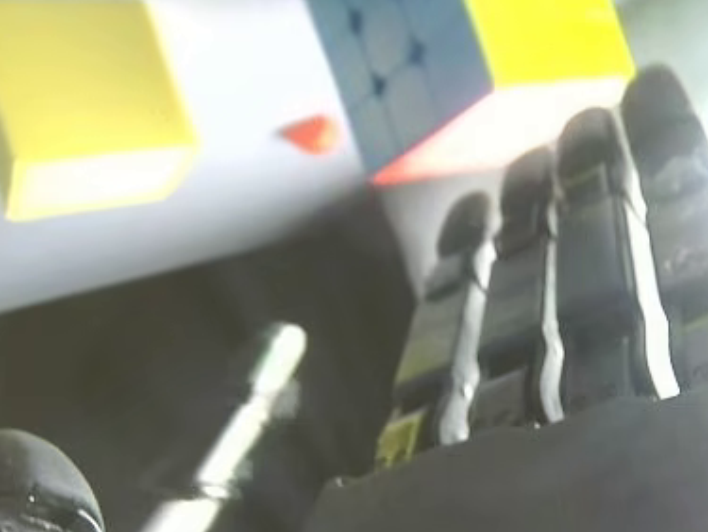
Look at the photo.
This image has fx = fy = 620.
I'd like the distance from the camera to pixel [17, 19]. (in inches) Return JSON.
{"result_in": 9.6}

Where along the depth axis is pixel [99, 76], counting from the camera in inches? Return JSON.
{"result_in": 9.7}

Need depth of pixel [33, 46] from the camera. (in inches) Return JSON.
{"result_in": 9.5}

